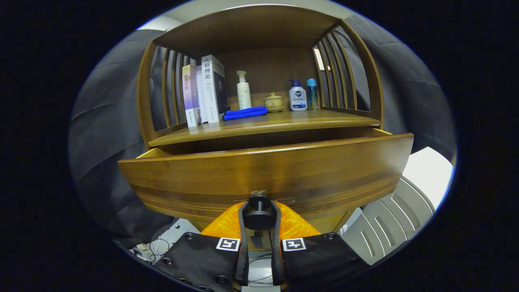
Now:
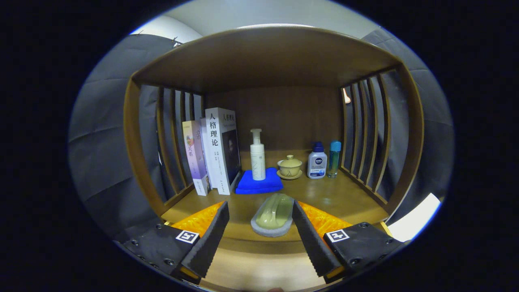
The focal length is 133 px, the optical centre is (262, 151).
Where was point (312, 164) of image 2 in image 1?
[292, 97]
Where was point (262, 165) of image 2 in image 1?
[248, 98]
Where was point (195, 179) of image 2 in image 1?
[187, 109]
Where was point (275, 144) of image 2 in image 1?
[259, 89]
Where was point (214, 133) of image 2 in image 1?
[207, 70]
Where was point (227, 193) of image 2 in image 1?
[216, 120]
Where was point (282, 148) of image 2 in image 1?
[266, 91]
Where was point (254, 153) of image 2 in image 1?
[240, 88]
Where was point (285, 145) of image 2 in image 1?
[268, 89]
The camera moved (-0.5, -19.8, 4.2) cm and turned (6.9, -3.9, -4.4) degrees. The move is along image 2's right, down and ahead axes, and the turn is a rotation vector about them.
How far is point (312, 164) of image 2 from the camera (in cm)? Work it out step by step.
Match in image 1: (292, 97)
Lens distortion: too large to triangulate
Depth by eye ≈ 39.6 cm
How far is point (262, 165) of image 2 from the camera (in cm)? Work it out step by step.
Match in image 1: (248, 98)
Lens distortion: too large to triangulate
Depth by eye ≈ 39.8 cm
